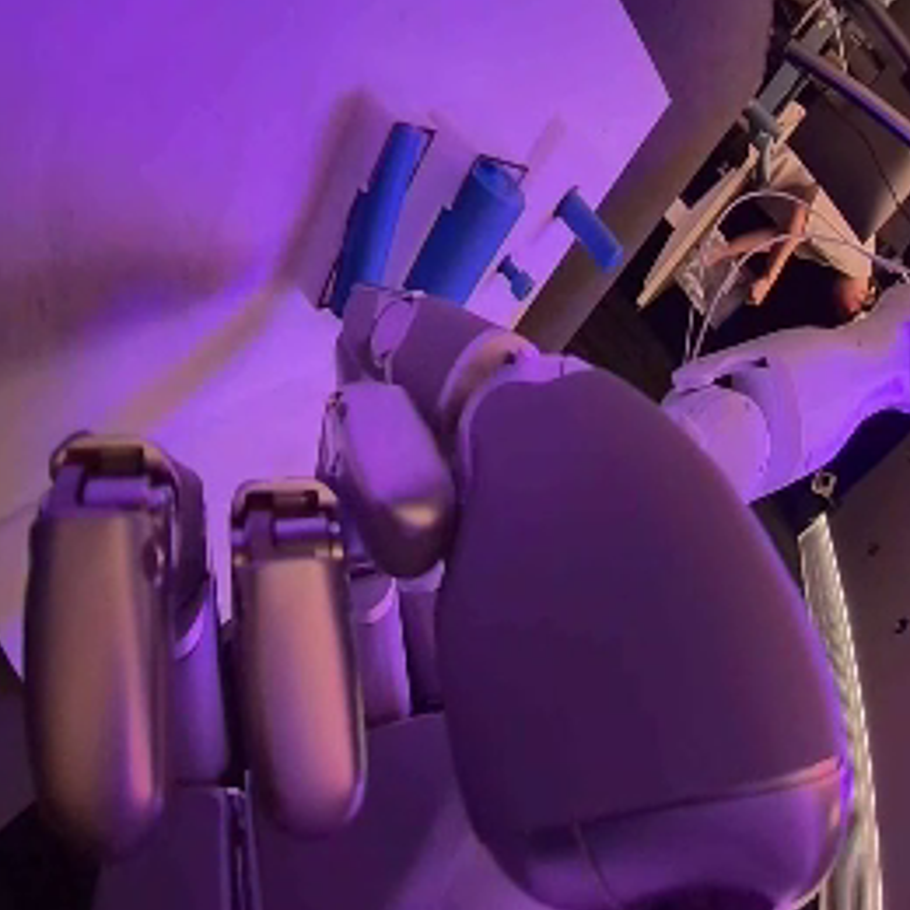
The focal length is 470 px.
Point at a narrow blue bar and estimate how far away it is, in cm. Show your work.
Pixel: (474, 225)
Edge pixels: (440, 217), (499, 249)
Apparent size = sqrt((499 - 440)**2 + (249 - 217)**2) = 67 px
True size ~ 2.2 cm
Depth = focal length * true size / apparent size = 470 * 2.2 / 67 = 15.4 cm
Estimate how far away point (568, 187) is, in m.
0.259
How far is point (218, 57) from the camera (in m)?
0.072
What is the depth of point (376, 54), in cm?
10.2
